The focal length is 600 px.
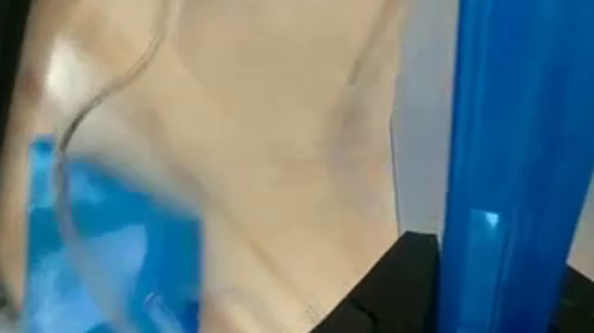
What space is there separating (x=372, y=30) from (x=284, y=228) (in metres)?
0.103

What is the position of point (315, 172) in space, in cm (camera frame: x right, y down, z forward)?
(0.9, 0.3, 26.4)

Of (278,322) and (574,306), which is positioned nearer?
(574,306)

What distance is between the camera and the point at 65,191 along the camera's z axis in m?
0.376

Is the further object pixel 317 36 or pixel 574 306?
pixel 317 36

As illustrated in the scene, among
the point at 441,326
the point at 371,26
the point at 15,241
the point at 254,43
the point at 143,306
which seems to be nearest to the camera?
the point at 441,326

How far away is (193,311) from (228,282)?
0.033m

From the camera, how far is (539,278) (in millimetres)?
60

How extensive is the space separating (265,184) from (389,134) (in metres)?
0.078

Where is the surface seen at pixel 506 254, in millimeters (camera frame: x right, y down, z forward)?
(21, 9, 59)

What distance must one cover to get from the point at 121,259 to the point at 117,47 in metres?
0.123

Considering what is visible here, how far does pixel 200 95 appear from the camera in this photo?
31.6 centimetres

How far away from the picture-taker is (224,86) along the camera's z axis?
0.992ft

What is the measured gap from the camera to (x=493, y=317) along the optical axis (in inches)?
2.52

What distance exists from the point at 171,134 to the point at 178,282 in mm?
79

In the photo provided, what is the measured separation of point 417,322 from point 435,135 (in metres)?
0.158

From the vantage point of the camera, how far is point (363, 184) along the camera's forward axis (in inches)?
9.67

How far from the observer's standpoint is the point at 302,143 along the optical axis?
26.8 cm

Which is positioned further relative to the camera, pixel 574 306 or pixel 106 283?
pixel 106 283

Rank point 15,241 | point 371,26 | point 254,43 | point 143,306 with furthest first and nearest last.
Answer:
point 15,241
point 143,306
point 254,43
point 371,26

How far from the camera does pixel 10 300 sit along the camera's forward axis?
0.526 metres

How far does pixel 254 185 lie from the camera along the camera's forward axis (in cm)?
29.5

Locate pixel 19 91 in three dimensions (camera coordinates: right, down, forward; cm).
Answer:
(-19.6, -5.4, 46.6)
